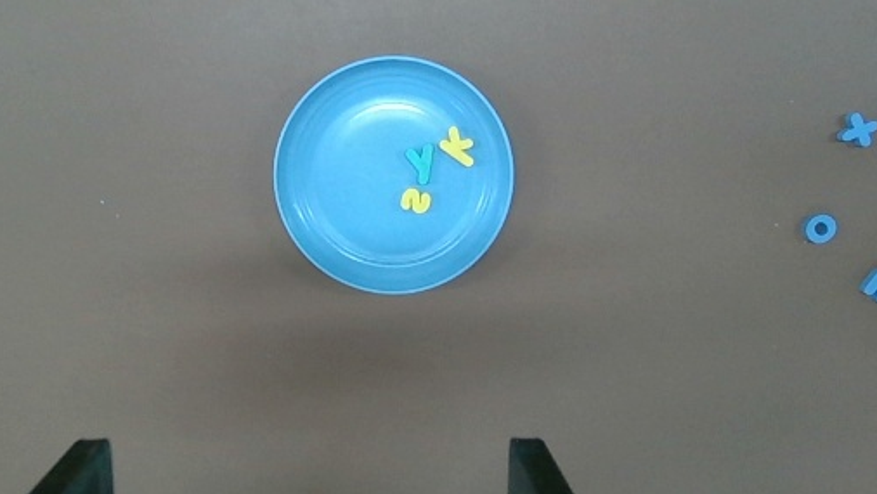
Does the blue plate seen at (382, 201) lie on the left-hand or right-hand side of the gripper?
Right

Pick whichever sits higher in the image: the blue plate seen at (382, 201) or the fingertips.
The blue plate seen at (382, 201)

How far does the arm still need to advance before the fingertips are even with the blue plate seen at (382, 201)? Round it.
Around 41cm

